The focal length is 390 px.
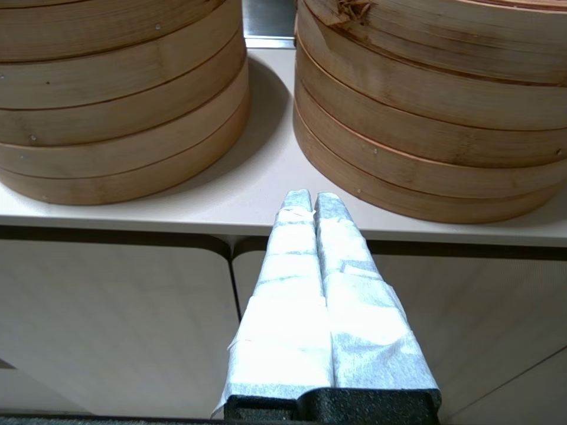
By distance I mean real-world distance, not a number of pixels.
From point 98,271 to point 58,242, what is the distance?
4.8 centimetres

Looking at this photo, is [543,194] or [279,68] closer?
[543,194]

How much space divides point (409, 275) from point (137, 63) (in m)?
0.272

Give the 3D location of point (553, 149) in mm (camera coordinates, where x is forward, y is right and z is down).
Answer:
(256, 180, -42)

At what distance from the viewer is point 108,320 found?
0.448 metres

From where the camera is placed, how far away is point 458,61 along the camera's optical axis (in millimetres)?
210

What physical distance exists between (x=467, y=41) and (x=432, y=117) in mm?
50

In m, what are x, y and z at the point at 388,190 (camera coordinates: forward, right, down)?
(0.301, 0.082, -0.017)

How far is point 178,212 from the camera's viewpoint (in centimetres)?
31.4

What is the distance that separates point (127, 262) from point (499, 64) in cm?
31.6

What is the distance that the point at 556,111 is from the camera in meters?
0.228

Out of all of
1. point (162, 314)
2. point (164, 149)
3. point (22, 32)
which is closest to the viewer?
point (22, 32)

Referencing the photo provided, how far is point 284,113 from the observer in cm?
39.3

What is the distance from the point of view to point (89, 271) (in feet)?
1.184

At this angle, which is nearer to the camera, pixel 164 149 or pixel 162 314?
pixel 164 149

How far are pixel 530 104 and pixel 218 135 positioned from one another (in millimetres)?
225

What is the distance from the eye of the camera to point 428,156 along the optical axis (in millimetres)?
263

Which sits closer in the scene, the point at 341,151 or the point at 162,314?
the point at 341,151

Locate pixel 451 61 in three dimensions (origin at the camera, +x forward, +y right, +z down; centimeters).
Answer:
(21.1, 9.2, -8.3)

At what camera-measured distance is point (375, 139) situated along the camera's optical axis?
0.893ft

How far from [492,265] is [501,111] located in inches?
5.88

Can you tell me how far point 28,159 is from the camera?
273 mm

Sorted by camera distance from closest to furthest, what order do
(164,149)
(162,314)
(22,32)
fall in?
(22,32), (164,149), (162,314)
